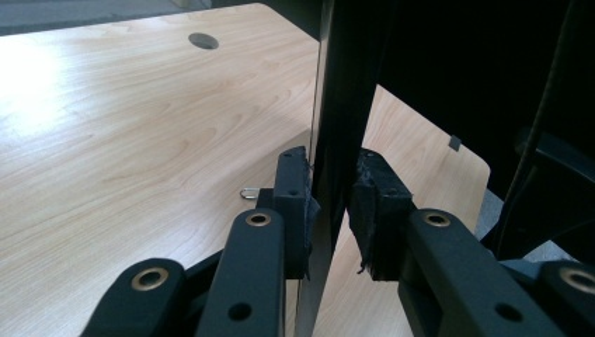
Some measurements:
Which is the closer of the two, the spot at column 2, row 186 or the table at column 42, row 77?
the spot at column 2, row 186

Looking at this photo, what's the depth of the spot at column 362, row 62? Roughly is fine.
about 70mm

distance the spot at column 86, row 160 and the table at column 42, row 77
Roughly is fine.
about 133mm

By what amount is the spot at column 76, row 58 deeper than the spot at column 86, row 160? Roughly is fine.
about 84mm

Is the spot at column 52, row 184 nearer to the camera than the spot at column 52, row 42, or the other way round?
the spot at column 52, row 184

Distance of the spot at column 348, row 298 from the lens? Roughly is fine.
about 301mm

